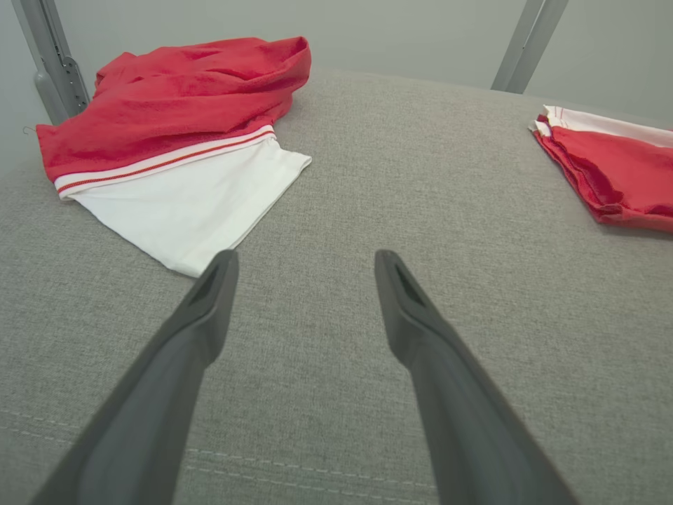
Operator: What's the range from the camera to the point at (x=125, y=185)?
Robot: It's about 8.8 inches away.
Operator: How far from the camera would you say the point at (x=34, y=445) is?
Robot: 5.9 inches.
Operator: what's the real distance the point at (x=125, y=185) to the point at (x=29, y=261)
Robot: Somewhere around 3.0 inches.
